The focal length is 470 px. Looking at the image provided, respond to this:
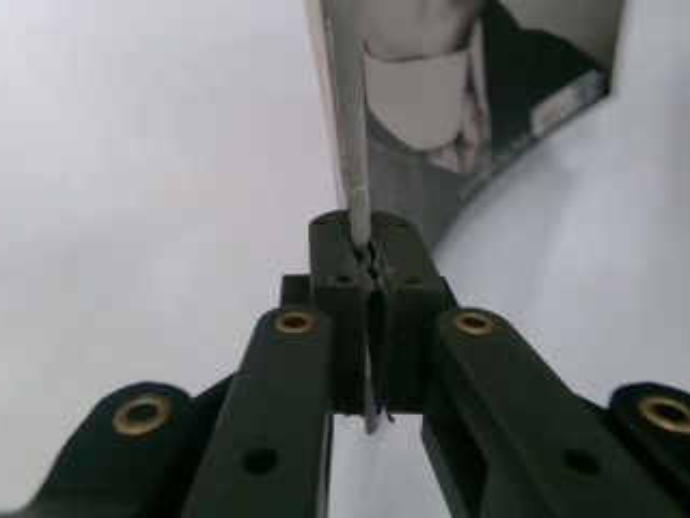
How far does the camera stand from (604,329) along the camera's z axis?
0.659ft

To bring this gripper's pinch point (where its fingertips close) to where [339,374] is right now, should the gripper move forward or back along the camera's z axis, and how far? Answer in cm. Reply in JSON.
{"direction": "back", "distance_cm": 2.6}

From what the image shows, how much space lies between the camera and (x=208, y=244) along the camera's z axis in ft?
0.66

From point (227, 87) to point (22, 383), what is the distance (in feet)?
0.57

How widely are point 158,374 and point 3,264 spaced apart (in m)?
0.09

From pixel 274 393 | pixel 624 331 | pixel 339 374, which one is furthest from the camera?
pixel 624 331

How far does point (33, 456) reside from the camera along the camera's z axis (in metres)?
0.15

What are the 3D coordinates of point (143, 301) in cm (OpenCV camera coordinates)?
(-8.1, 1.7, 18.5)

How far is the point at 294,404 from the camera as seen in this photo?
6.0 centimetres

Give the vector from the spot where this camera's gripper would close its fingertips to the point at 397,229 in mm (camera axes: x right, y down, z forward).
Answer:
(7, -9, 2)

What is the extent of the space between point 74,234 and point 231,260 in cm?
7.0

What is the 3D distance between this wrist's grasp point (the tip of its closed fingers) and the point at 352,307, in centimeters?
2.7

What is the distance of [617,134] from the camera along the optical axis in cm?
26.6

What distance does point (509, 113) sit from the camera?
0.617ft

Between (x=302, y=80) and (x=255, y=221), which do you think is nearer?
(x=255, y=221)

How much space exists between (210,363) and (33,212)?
4.32 inches

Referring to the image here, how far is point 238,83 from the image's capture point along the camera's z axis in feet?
0.85

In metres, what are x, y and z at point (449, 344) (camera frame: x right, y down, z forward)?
(0.016, 0.013, 0.074)

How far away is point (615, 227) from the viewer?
0.757 ft

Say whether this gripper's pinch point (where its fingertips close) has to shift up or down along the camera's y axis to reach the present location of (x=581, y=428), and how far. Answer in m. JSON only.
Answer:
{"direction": "down", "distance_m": 0.018}

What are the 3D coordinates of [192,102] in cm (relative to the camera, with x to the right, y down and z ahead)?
(-8.2, -8.4, 24.7)

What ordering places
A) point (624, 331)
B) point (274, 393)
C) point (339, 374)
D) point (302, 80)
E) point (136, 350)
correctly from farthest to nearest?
point (302, 80)
point (624, 331)
point (136, 350)
point (339, 374)
point (274, 393)

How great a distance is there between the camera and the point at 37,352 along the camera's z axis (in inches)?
6.70

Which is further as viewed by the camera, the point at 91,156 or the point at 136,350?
the point at 91,156

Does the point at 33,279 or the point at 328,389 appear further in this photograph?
the point at 33,279

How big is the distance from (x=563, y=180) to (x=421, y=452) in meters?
0.16

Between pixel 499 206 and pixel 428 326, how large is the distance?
16.0cm
